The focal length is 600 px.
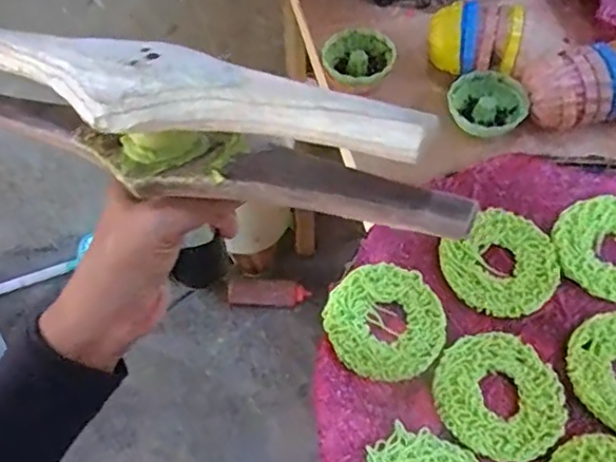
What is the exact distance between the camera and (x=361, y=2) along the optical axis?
1.903 ft

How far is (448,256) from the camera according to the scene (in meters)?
0.441

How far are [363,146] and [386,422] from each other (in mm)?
225

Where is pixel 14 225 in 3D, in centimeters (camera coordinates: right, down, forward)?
(-72.4, -1.4, 143.5)

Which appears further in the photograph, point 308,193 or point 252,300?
point 252,300

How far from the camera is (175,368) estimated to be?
4.517 feet

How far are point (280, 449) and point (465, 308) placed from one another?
92.4 cm

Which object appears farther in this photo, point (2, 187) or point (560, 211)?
point (2, 187)

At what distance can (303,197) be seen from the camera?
270mm

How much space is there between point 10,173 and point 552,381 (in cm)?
120.9

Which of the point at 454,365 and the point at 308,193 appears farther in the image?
the point at 454,365

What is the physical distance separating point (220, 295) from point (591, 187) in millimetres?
1060

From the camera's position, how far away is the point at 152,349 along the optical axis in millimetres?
1404

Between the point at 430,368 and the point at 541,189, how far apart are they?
16.8 cm

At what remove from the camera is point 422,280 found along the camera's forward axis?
17.18 inches

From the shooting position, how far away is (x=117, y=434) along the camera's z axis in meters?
1.299

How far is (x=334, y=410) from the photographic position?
1.289ft

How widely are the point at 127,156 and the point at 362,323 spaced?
0.201 m

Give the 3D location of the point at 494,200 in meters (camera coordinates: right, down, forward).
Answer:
(0.141, -0.024, 0.469)

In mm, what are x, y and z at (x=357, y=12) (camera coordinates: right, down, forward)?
(47, -214, 581)

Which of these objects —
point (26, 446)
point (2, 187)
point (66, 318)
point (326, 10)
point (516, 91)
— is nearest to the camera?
point (66, 318)

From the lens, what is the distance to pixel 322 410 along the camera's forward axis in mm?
390

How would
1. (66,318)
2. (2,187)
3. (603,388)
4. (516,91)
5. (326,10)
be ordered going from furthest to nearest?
(2,187) > (326,10) > (516,91) > (603,388) > (66,318)
